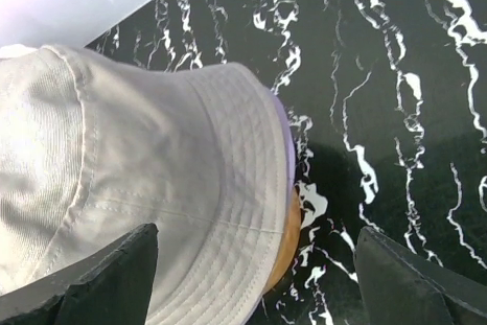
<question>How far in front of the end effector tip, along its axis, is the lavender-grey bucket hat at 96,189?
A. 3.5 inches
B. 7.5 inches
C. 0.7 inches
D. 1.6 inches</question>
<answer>D</answer>
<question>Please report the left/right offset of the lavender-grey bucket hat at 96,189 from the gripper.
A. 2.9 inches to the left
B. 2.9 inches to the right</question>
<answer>A</answer>
